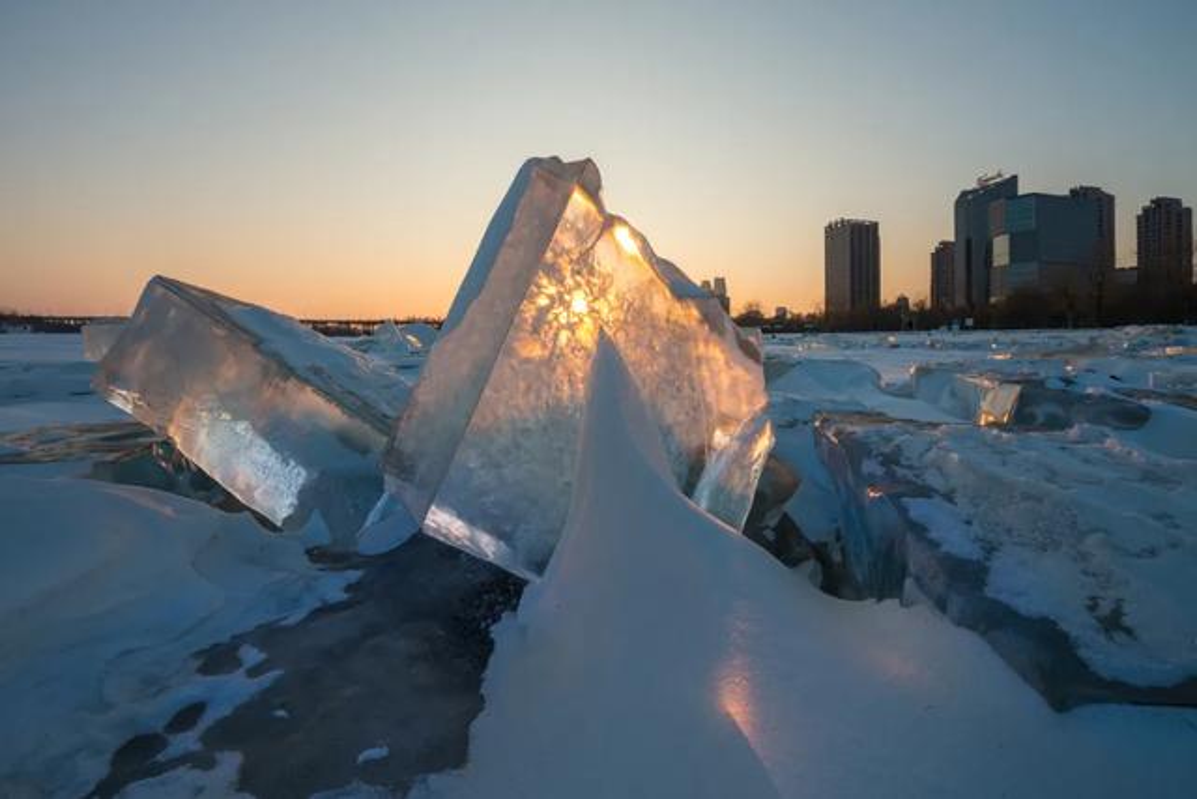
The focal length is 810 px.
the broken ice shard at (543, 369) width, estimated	0.83 meters
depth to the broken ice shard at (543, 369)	1.80 meters
